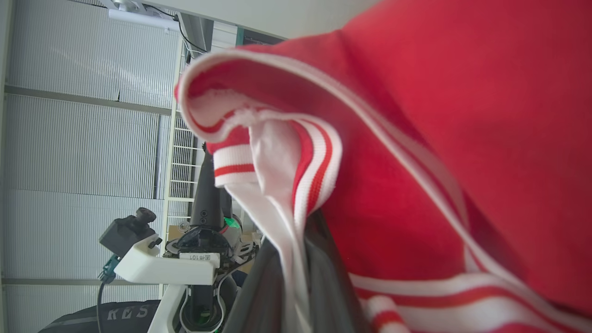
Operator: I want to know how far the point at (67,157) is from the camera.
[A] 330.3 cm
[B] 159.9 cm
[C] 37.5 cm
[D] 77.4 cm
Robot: [B] 159.9 cm
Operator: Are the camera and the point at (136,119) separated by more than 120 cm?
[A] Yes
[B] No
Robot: [A] Yes
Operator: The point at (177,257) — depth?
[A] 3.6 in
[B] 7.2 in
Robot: [B] 7.2 in
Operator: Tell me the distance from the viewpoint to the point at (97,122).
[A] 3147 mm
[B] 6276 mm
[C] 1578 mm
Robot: [C] 1578 mm
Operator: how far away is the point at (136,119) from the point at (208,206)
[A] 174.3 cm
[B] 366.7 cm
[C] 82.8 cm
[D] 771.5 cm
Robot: [A] 174.3 cm
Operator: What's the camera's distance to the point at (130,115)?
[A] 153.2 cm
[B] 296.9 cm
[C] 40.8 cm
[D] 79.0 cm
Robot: [A] 153.2 cm
